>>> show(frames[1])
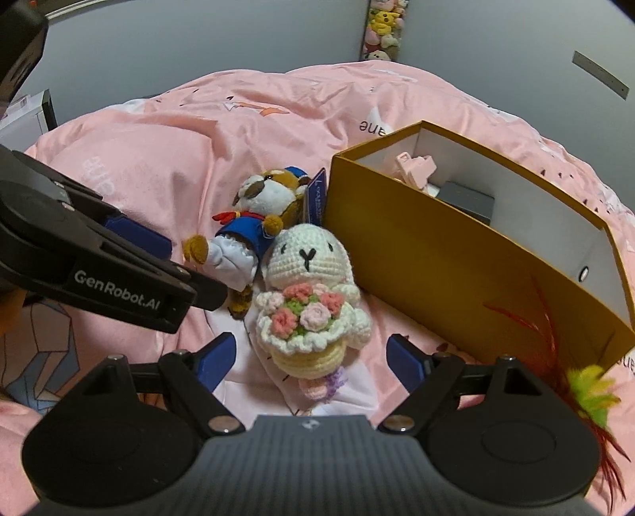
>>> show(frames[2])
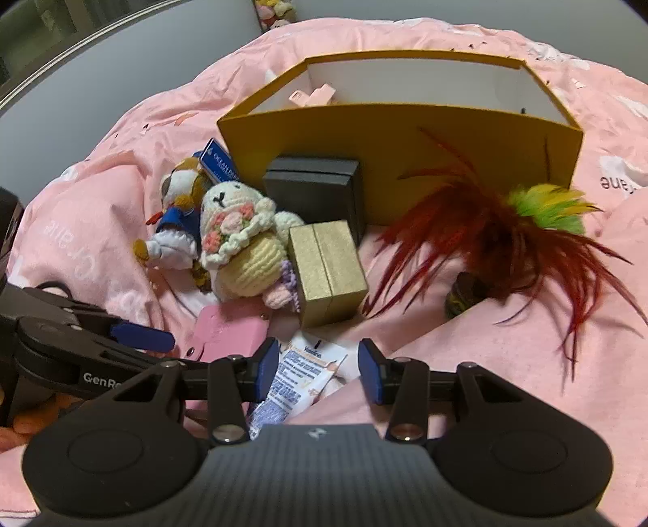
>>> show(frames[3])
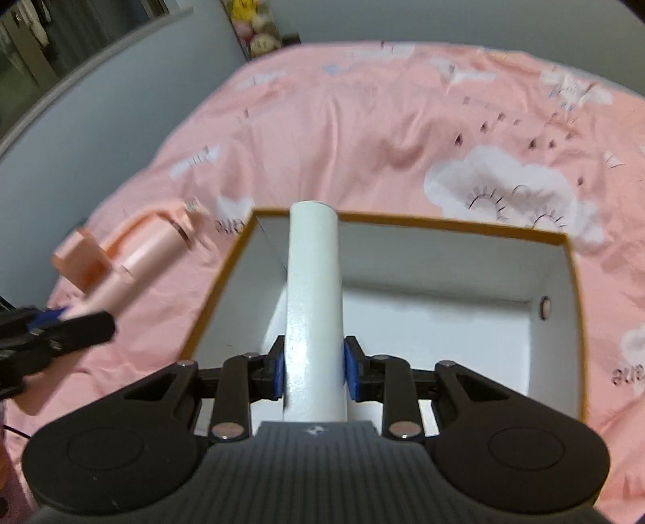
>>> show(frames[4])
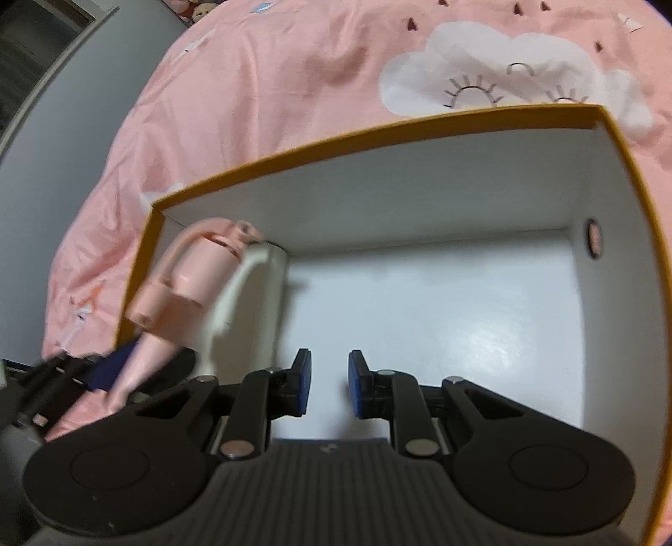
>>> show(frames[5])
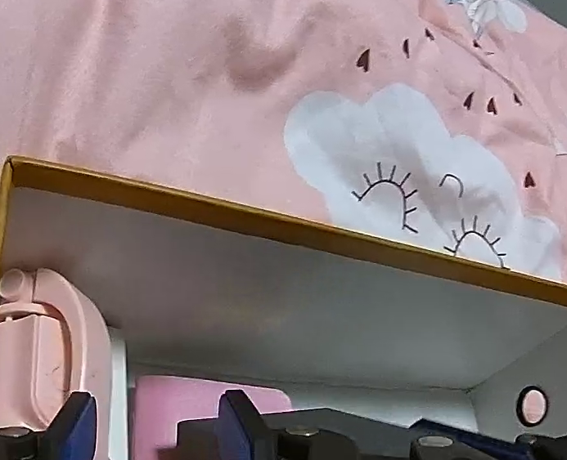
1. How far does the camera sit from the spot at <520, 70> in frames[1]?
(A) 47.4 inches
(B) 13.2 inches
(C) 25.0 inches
A
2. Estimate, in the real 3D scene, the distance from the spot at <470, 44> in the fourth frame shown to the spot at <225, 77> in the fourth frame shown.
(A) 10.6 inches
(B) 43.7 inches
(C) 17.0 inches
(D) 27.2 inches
A
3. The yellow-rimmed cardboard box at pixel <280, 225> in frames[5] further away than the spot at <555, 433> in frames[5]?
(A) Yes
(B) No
B
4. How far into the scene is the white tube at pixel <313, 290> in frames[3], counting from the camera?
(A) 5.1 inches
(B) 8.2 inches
A
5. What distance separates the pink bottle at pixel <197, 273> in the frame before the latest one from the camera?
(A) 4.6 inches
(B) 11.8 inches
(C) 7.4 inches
C
